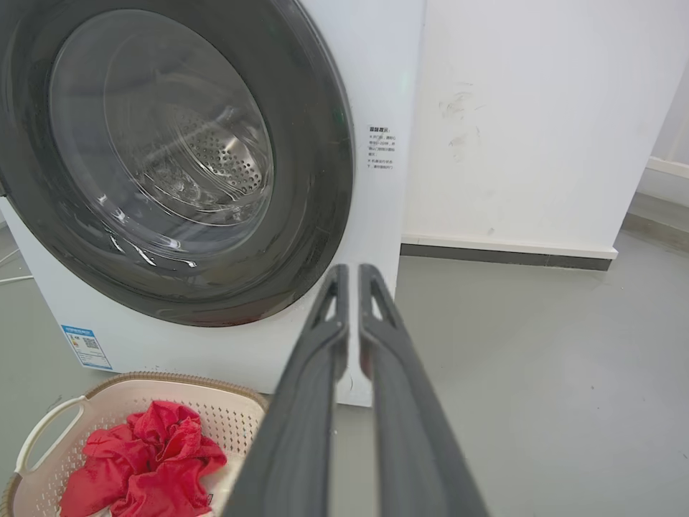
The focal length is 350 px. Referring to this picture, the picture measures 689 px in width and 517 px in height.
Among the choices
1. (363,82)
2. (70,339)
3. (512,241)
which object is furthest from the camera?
(512,241)

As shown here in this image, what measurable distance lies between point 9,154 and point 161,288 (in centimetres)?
25.5

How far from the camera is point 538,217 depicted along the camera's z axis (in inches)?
40.51

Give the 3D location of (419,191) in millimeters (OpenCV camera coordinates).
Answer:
(218, -197, 1036)

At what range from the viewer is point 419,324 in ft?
2.907

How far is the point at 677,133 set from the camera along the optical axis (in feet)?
3.931

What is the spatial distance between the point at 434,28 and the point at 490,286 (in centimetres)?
68.6

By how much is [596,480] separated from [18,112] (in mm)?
1002

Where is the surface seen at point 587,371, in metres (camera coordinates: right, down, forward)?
(0.530, 0.247, 0.759)

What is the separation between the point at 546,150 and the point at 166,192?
0.922 m

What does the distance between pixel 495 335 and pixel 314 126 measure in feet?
2.352

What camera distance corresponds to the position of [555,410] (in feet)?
2.233

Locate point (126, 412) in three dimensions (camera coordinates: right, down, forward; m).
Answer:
(-0.353, 0.249, 0.565)

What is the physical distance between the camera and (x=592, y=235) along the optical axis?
103.8cm

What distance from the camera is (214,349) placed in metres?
0.619

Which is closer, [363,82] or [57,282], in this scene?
[363,82]

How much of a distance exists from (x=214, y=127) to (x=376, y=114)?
0.715 feet

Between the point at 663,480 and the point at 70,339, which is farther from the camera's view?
the point at 70,339

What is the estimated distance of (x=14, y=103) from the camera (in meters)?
0.416

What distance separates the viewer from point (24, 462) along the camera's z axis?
422 mm

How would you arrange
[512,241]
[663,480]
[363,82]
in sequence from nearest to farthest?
1. [363,82]
2. [663,480]
3. [512,241]

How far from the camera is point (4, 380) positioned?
72.8 centimetres

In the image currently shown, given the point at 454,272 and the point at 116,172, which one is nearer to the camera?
the point at 116,172
